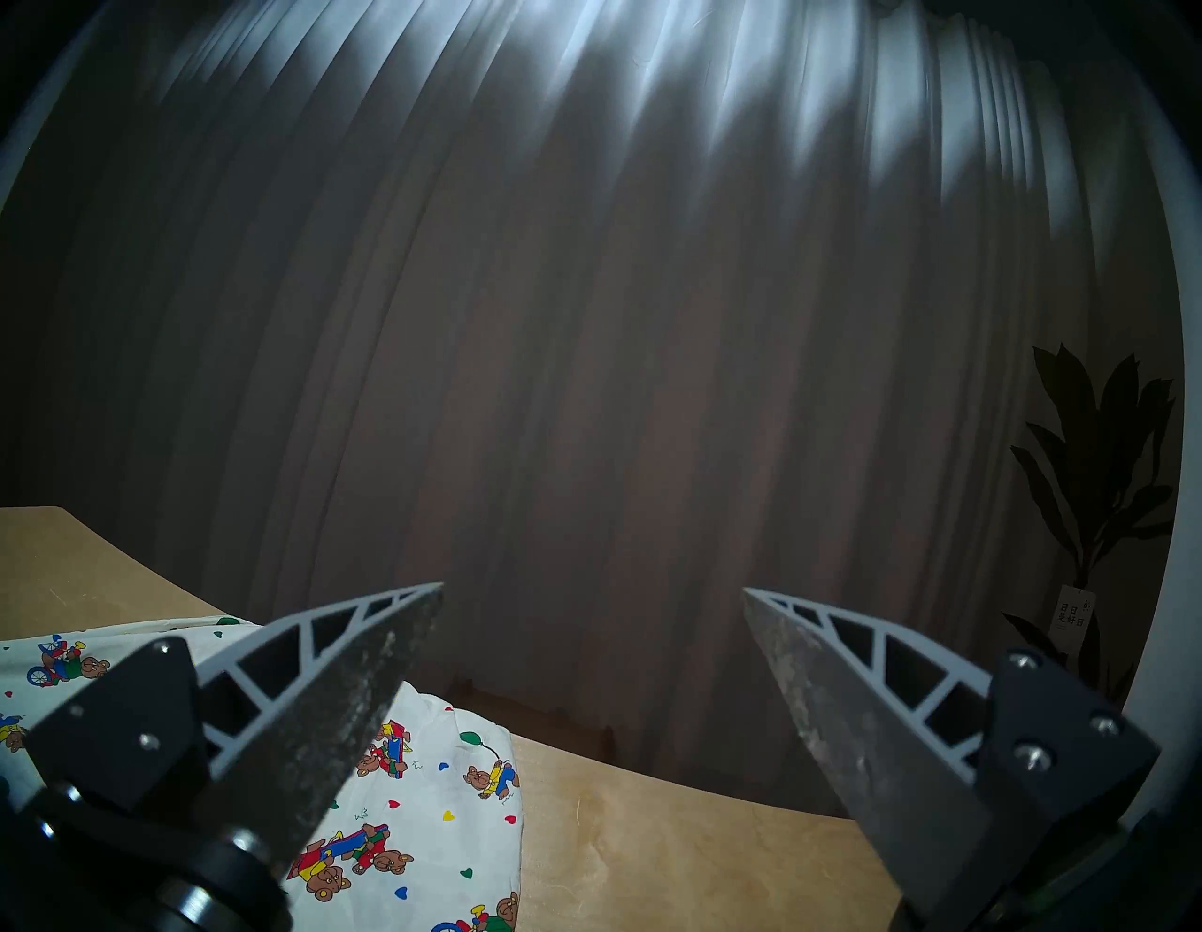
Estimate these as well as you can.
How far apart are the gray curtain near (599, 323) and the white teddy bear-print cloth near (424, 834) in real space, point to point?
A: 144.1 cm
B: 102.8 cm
B: 102.8 cm

